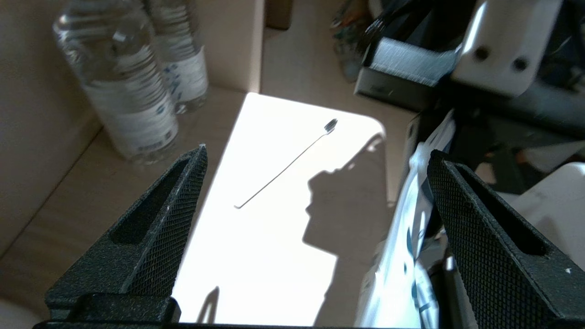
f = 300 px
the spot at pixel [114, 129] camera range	28.9 cm
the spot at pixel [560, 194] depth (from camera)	30.8 cm
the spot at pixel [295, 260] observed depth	29.0 cm
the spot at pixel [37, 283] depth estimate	24.4 cm
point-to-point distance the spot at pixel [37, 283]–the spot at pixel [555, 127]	37.4 cm
